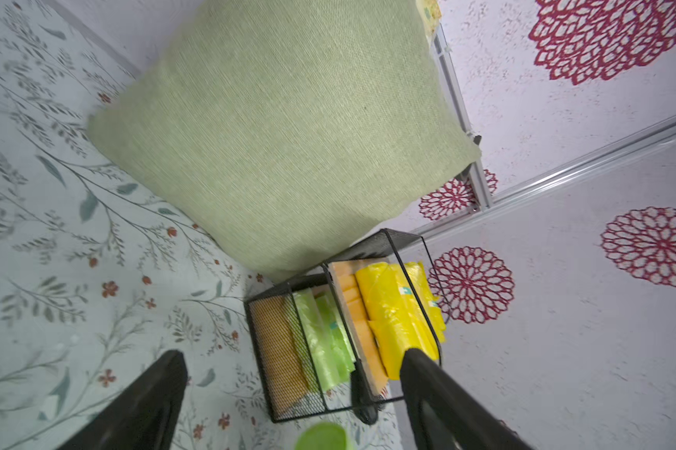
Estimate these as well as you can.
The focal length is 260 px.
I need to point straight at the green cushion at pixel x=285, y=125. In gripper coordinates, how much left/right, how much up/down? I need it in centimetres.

1.5 cm left; 4.6 cm up

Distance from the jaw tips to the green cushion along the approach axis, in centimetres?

21.4 cm

